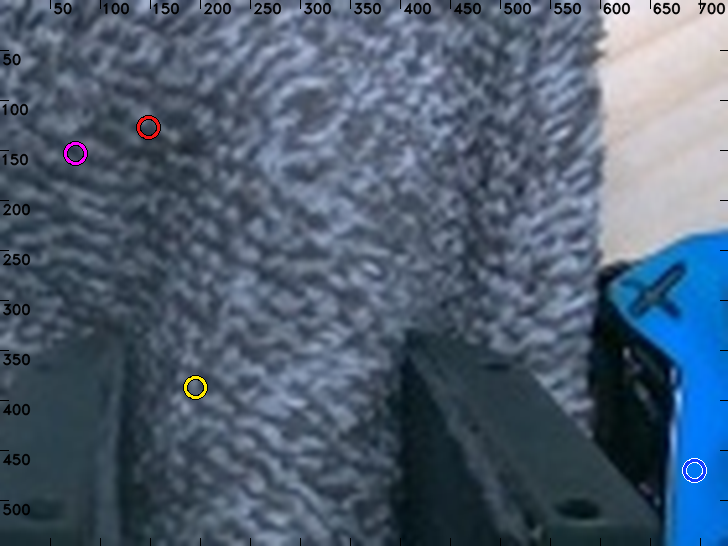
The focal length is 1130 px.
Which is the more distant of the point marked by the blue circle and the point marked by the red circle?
The point marked by the blue circle.
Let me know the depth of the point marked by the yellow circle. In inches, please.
3.4 inches.
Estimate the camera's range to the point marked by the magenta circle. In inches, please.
3.5 inches.
